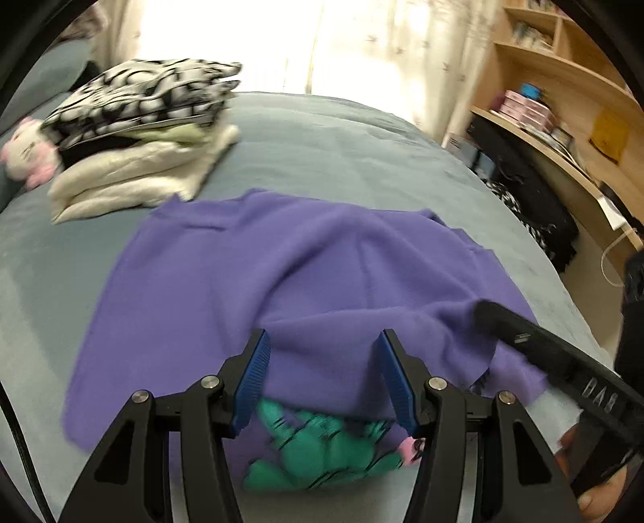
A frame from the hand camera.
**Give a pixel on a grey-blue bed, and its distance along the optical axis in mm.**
[330, 153], 496 mm

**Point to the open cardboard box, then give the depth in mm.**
I can't spot any open cardboard box.

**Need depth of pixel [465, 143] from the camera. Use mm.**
1026 mm.

